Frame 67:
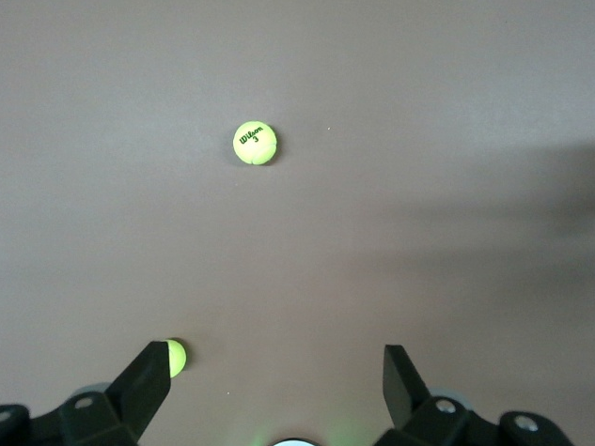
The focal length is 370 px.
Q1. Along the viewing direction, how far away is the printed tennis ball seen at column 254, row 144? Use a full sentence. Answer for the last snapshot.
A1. The range from the camera to the printed tennis ball seen at column 254, row 144 is 0.568 metres.

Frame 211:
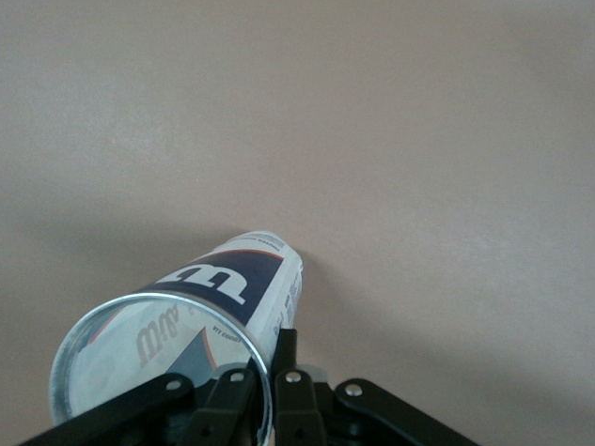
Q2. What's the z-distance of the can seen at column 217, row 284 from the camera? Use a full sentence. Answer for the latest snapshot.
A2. Along the camera's viewing axis, the can seen at column 217, row 284 is 0.150 metres out.

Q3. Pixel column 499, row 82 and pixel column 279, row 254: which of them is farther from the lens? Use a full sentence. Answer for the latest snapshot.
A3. Comparing pixel column 499, row 82 with pixel column 279, row 254, the object at greater depth is pixel column 499, row 82.

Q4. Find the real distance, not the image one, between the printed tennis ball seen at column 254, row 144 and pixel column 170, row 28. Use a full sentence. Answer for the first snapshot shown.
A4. Measured in 3D, the distance from the printed tennis ball seen at column 254, row 144 to pixel column 170, row 28 is 0.248 metres.

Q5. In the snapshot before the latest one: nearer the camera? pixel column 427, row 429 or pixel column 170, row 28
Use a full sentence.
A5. Comparing pixel column 427, row 429 and pixel column 170, row 28, the smaller distance from the camera belongs to pixel column 427, row 429.

